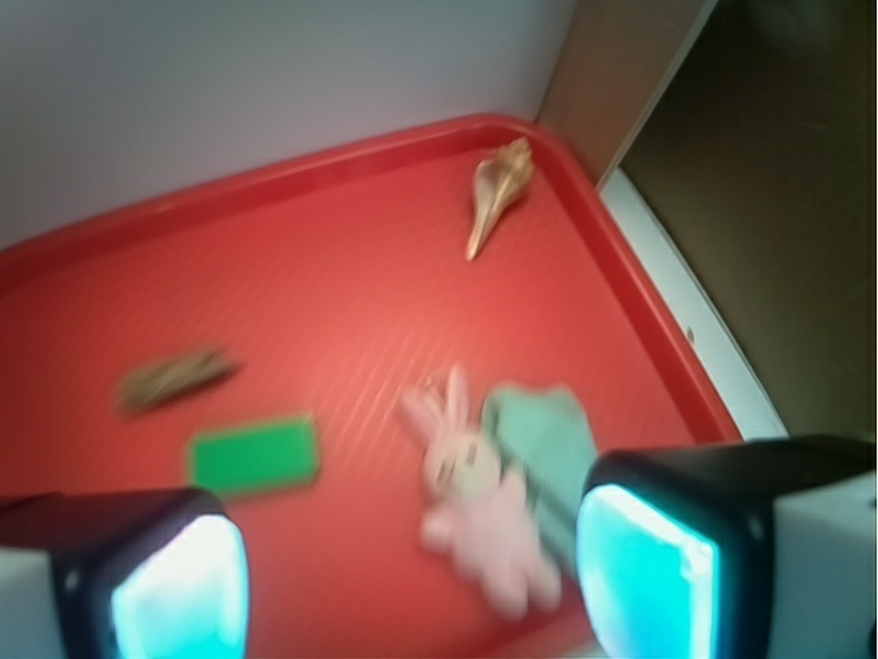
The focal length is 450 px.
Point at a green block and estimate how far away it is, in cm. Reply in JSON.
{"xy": [255, 455], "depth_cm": 22.8}
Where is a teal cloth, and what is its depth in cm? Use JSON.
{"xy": [550, 441], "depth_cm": 22.5}
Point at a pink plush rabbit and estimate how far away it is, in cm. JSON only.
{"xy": [475, 501], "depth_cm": 21.2}
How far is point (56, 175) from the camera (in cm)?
24.1
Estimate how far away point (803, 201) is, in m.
0.211
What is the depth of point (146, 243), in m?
0.278
